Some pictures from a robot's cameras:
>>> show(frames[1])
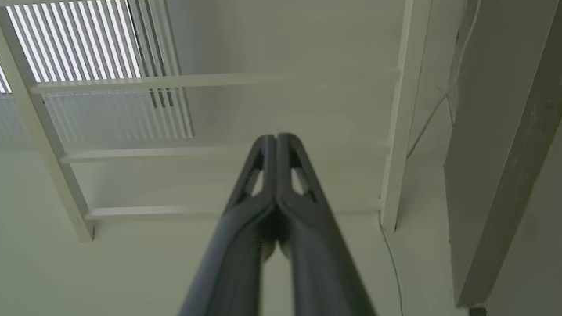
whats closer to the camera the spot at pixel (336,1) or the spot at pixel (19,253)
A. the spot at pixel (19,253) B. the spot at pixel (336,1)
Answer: B
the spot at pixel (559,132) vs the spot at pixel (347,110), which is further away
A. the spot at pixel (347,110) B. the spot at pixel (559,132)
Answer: A
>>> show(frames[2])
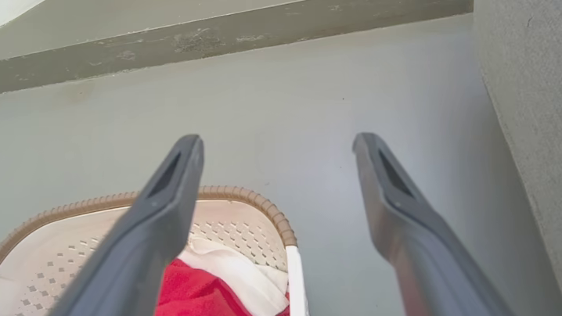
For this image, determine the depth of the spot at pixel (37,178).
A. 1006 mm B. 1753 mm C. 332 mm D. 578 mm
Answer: D
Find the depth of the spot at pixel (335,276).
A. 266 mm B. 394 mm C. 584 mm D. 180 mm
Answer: B
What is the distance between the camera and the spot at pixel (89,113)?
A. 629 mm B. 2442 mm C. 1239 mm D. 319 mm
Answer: A
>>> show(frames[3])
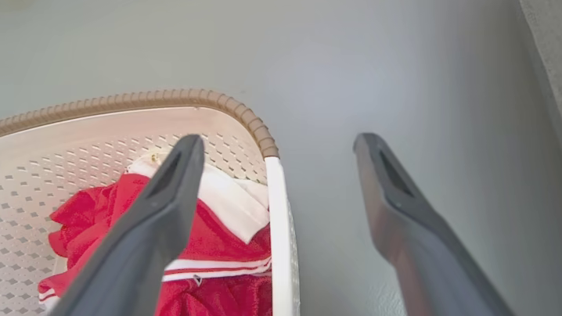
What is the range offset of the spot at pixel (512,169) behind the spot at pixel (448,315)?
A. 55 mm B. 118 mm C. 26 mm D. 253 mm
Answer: D
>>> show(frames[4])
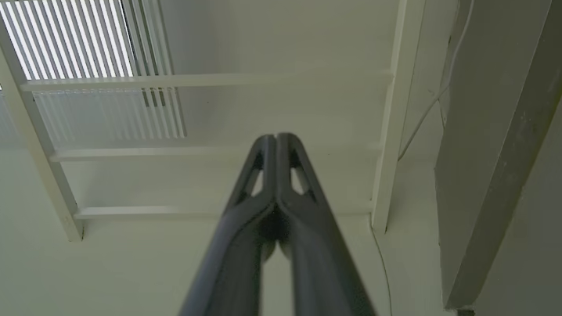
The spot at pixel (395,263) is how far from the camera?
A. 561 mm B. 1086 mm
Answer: B
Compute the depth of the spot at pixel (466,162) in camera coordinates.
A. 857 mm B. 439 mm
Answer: A
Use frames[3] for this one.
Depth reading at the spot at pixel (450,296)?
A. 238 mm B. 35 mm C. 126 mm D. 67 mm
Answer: D
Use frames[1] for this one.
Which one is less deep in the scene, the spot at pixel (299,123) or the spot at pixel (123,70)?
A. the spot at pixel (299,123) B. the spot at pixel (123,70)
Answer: B
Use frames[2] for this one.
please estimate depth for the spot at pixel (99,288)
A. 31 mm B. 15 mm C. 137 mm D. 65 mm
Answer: D
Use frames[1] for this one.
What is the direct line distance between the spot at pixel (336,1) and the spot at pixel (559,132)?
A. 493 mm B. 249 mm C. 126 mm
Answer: A
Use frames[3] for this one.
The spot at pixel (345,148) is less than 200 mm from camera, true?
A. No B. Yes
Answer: A
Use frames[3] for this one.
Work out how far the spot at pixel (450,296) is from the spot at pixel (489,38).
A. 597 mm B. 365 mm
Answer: B
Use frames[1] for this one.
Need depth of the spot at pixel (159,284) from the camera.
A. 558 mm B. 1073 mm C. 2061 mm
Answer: B
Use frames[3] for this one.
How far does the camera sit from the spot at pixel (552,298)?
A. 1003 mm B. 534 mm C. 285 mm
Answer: C
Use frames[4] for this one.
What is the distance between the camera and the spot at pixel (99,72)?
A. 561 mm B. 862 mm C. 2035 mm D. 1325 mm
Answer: B
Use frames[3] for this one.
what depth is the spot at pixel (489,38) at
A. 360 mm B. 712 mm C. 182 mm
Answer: A
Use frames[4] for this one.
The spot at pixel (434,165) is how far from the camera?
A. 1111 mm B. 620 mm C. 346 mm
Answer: A
